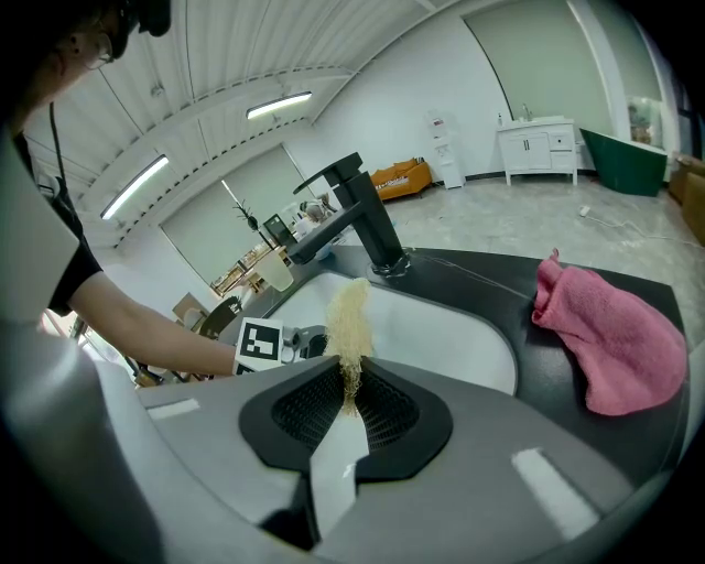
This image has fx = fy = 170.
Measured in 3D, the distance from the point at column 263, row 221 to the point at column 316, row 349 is 4.13 m.
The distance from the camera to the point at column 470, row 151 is 1.93 m.
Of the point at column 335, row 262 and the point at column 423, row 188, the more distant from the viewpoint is the point at column 423, row 188.
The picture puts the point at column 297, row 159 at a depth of 3.61 m.
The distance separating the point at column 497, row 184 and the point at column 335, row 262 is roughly 2.81 m.
